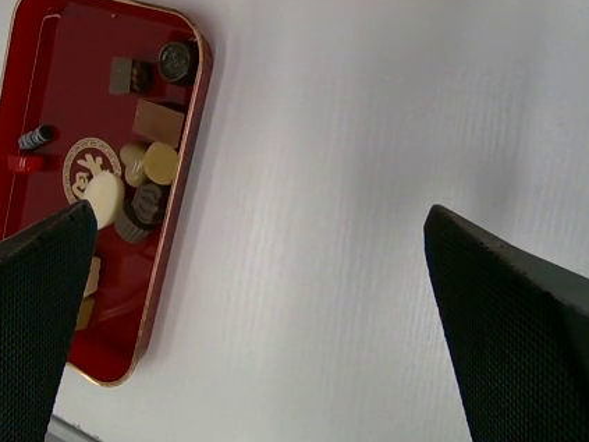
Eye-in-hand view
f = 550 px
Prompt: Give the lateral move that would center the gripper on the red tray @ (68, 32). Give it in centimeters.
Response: Roughly 13.7 centimeters to the left.

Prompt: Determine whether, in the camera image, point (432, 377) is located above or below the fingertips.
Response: Point (432, 377) appears below the fingertips in the camera image.

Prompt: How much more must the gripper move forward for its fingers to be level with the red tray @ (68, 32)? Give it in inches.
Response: That'd be 8.8 inches.

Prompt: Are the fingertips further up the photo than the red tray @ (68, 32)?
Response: No.

